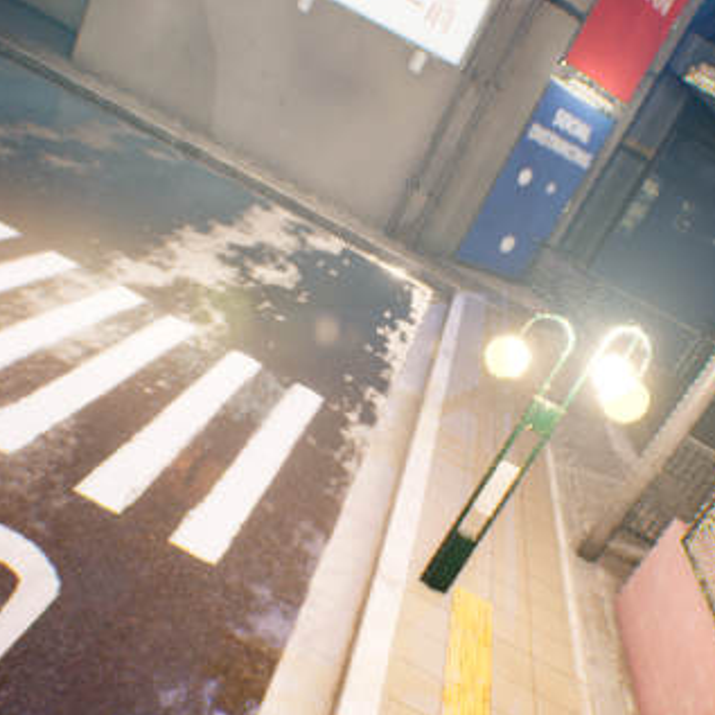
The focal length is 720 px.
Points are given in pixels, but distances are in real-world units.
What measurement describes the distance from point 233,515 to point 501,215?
1265cm

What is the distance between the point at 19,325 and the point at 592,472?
6.40 m

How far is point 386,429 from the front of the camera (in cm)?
787

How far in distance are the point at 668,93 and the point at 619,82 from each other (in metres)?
13.3

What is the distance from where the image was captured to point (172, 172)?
13.0 m

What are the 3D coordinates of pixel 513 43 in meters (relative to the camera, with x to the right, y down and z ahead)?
(3.14, -6.31, 14.22)

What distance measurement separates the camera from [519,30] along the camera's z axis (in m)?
14.1

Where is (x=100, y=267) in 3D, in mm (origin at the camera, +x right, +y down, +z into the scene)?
(-2855, -1015, 8156)

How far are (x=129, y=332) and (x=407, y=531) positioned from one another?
3349 millimetres

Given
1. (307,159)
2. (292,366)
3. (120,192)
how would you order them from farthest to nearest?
(307,159) > (120,192) > (292,366)

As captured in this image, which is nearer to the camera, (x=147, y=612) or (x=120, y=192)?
(x=147, y=612)

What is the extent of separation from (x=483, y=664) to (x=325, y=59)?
13.5 meters

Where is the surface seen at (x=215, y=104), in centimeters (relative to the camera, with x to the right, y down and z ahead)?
(-315, -564, 1610)

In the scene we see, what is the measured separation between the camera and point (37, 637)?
386 centimetres

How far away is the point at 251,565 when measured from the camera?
5.06 metres

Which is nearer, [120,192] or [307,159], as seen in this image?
[120,192]

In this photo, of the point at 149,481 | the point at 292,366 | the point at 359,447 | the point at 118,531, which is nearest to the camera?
the point at 118,531

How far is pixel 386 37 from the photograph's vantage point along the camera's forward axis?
15.0 m

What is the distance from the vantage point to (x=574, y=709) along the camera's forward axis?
4934 millimetres

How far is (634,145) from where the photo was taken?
27870 millimetres

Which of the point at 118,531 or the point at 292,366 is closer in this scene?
the point at 118,531

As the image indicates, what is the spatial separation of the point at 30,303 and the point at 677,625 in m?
6.09

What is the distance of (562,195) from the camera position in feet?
56.2
